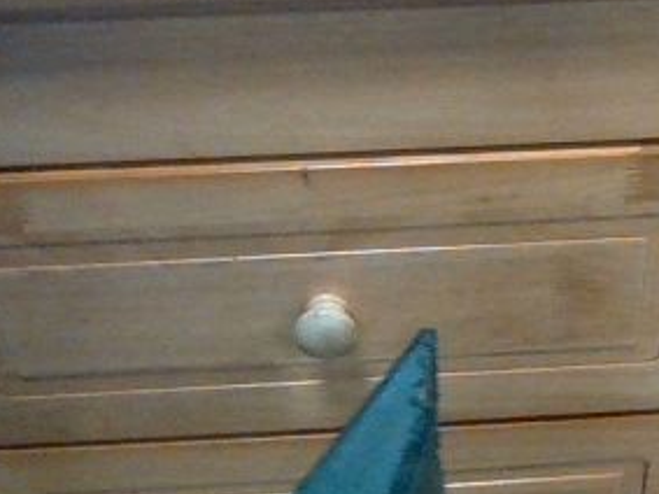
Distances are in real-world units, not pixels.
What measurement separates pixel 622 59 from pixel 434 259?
11.3 cm

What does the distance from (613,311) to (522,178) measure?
8.2 cm

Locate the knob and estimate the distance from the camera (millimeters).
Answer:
(329,327), 388 millimeters

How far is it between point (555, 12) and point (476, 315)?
0.464 feet

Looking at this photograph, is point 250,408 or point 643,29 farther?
point 250,408

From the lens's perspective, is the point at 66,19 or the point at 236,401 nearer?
the point at 66,19

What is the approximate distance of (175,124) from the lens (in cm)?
35.0

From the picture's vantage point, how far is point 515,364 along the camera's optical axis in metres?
0.415

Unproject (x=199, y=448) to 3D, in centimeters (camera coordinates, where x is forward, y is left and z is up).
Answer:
(45.7, 5.8, -9.2)

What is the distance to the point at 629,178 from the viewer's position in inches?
13.81

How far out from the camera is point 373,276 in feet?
1.270

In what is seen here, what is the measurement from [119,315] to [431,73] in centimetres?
17.2

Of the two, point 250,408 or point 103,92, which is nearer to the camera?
point 103,92

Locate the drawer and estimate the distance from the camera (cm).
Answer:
[315, 283], 39.1 cm

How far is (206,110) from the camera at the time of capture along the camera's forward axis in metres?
0.345

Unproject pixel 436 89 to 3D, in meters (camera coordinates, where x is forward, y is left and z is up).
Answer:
(0.333, -0.039, 0.057)

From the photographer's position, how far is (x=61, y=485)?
1.565 ft

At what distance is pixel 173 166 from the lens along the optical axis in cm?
36.6

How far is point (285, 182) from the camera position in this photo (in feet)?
1.189
